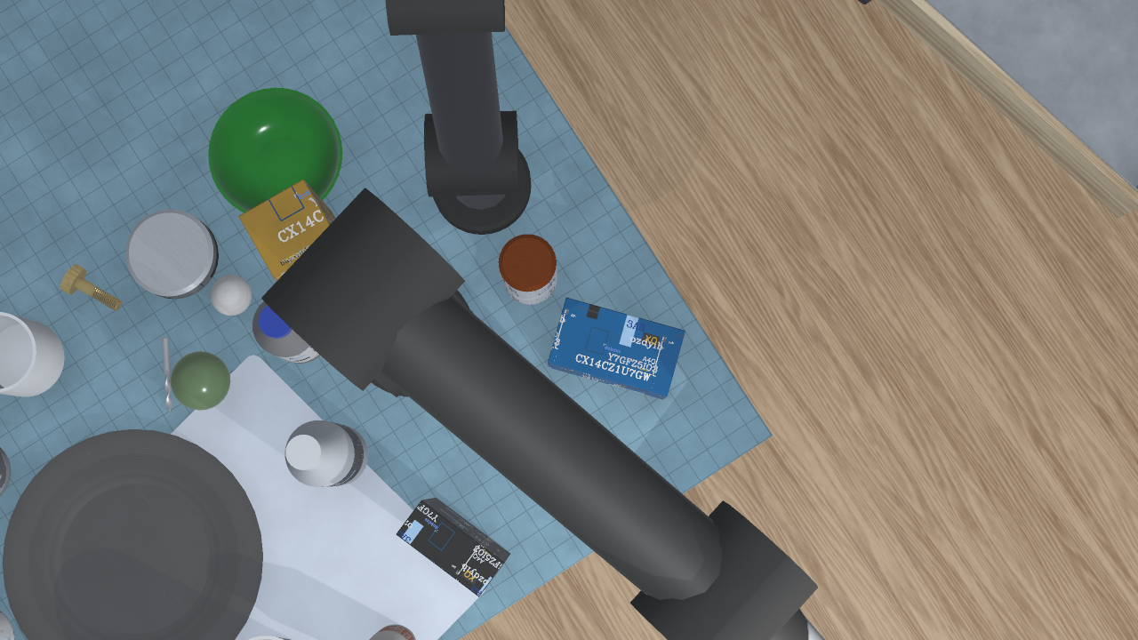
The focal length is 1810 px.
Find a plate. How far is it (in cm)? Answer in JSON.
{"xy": [132, 544], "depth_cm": 174.9}
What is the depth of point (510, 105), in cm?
179.2
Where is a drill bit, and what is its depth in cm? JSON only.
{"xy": [166, 372], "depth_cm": 176.4}
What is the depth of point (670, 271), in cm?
244.7
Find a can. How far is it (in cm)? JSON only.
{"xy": [528, 268], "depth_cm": 164.4}
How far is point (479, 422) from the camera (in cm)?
122.2
